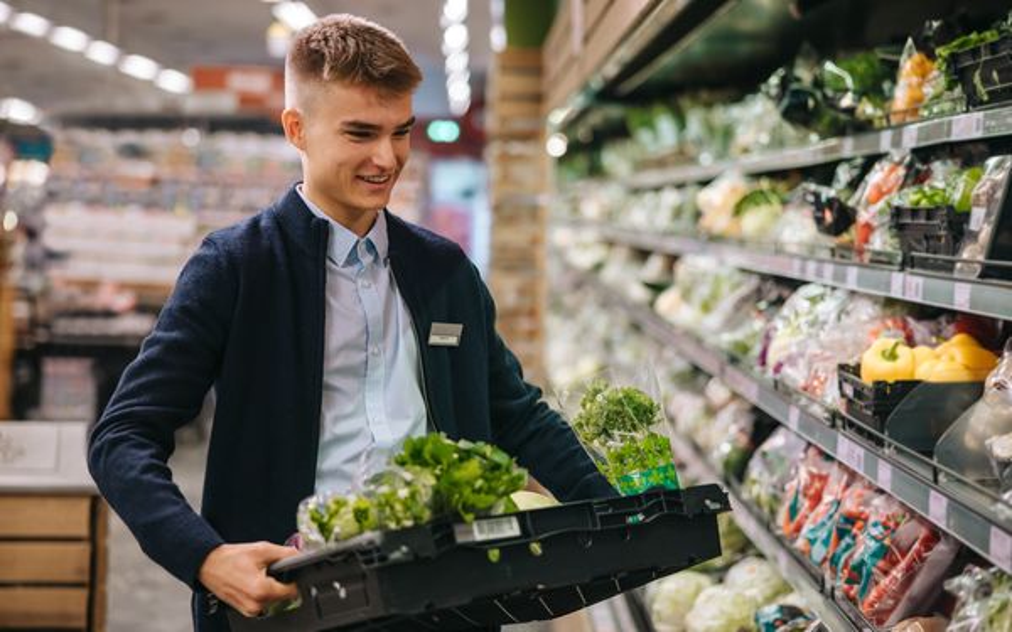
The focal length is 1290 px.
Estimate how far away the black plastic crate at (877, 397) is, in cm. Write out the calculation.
Edges: (838, 365), (917, 385)
Actual size ≈ 14.5 cm
Apparent size = √((917 − 838)² + (385 − 365)²) = 81 px
Distance = focal length × actual size ÷ apparent size = 1290 × 14.5 ÷ 81 = 230.9 cm
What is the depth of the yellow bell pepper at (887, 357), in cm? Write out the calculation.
Edges: (859, 361), (915, 361)
Actual size ≈ 10.7 cm
Apparent size = 915 − 859 = 56 px
Distance = focal length × actual size ÷ apparent size = 1290 × 10.7 ÷ 56 = 246.5 cm
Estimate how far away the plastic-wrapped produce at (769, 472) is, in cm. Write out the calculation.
Edges: (791, 431), (755, 507)
Actual size ≈ 22.2 cm
Apparent size = √((791 − 755)² + (507 − 431)²) = 84 px
Distance = focal length × actual size ÷ apparent size = 1290 × 22.2 ÷ 84 = 340.9 cm
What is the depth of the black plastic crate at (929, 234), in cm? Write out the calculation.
Edges: (890, 220), (967, 220)
Actual size ≈ 14.1 cm
Apparent size = 967 − 890 = 77 px
Distance = focal length × actual size ÷ apparent size = 1290 × 14.1 ÷ 77 = 236.2 cm
